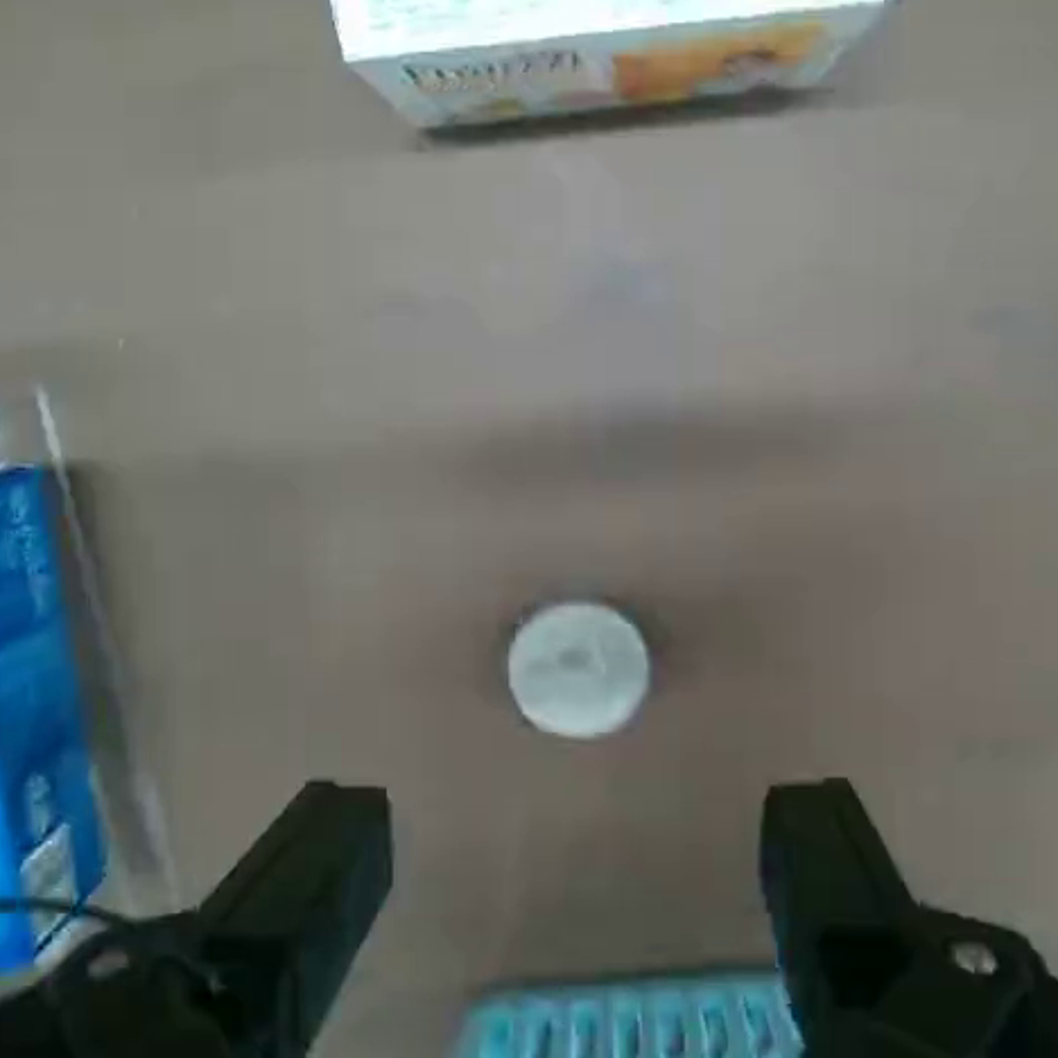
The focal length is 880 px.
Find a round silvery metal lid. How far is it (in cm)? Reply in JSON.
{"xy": [577, 663], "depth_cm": 37.6}
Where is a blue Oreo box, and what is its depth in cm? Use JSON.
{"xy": [1, 769], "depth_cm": 29.9}
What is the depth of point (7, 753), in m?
0.30
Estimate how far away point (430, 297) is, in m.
0.35
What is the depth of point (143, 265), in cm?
34.2
